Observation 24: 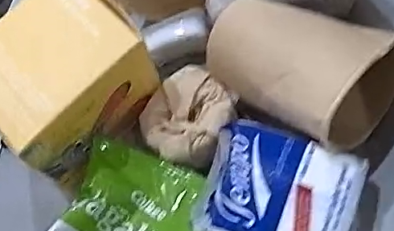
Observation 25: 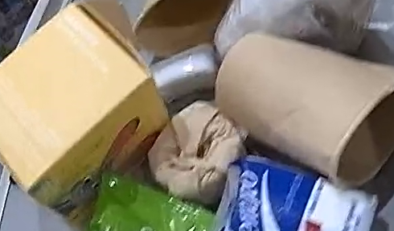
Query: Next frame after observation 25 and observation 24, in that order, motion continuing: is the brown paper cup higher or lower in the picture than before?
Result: higher
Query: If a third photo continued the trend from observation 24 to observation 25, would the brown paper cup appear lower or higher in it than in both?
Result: lower
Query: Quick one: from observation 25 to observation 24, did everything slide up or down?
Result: up
